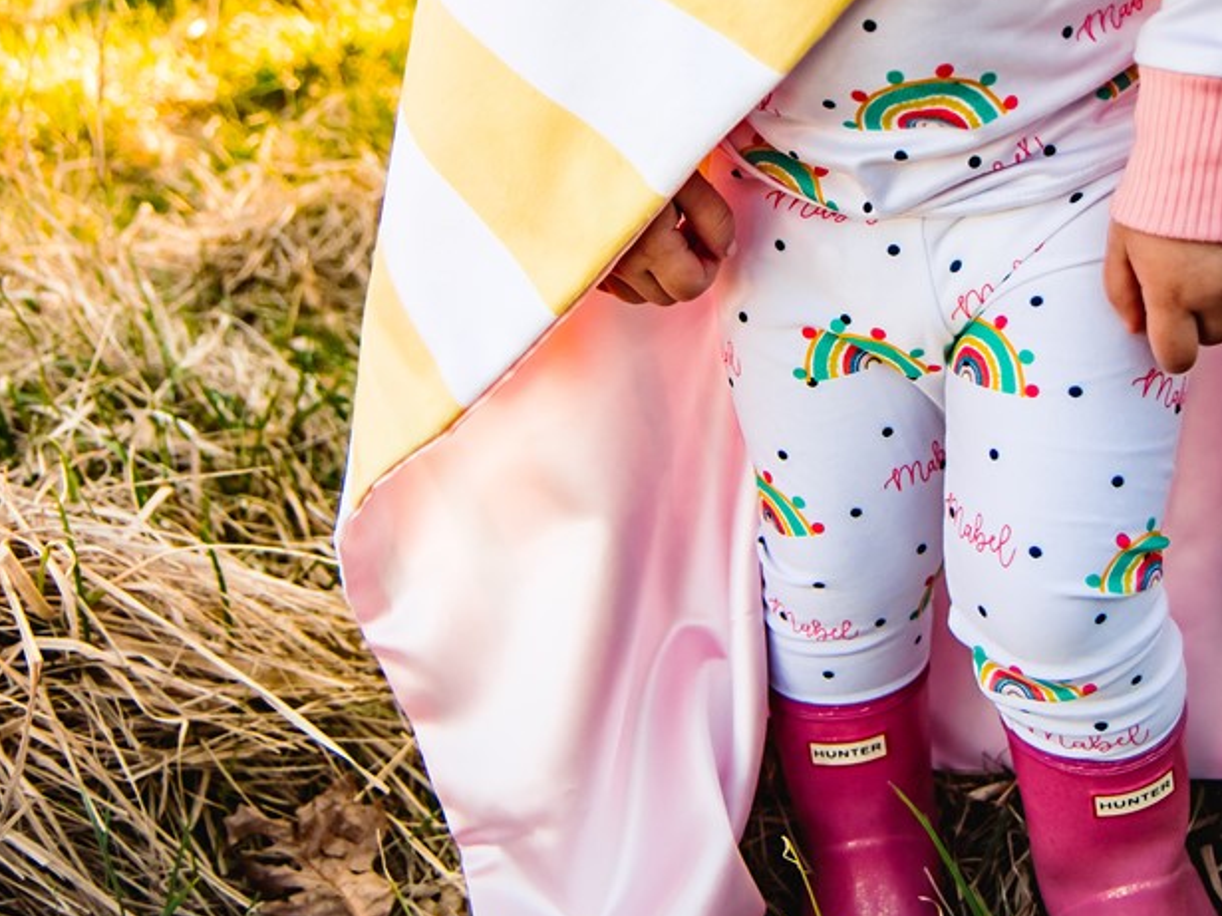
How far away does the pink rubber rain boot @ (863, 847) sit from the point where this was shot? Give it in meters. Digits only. 1.151
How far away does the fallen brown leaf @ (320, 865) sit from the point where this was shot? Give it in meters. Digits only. 1.200
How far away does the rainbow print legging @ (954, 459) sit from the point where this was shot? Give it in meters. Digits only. 1.053
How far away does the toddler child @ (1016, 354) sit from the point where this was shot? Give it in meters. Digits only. 1.013
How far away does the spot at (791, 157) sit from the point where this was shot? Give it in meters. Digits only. 1.024
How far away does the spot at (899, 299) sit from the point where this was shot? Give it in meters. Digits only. 1.030
